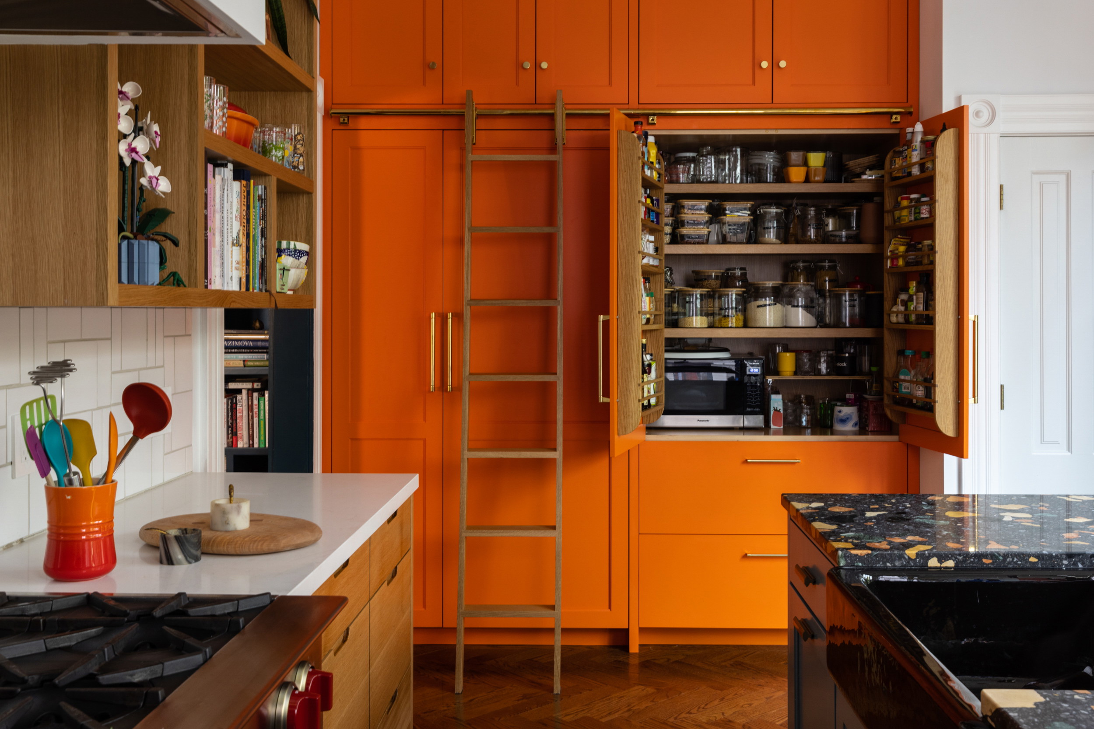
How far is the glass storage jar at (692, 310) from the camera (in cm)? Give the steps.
Opposite edges: (694, 288), (694, 327)
Actual size ~ 16.4 cm
Size in the image = 327 - 288 = 39 px
Focal length ~ 790 px
Distance from the camera = focal length * actual size / size in the image = 790 * 16.4 / 39 = 332.2 cm
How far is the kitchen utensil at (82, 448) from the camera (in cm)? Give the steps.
Opposite edges: (76, 418), (90, 485)
Actual size ~ 11.5 cm
Size in the image = sqrt((90 - 76)**2 + (485 - 418)**2) = 68 px
Distance from the camera = focal length * actual size / size in the image = 790 * 11.5 / 68 = 133.6 cm
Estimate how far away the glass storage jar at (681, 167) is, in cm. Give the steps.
Opposite edges: (681, 152), (681, 183)
Actual size ~ 12.8 cm
Size in the image = 183 - 152 = 31 px
Distance from the camera = focal length * actual size / size in the image = 790 * 12.8 / 31 = 326.2 cm
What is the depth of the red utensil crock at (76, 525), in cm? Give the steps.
Opposite edges: (80, 486), (80, 580)
Actual size ~ 15.3 cm
Size in the image = 580 - 486 = 94 px
Distance from the camera = focal length * actual size / size in the image = 790 * 15.3 / 94 = 128.6 cm
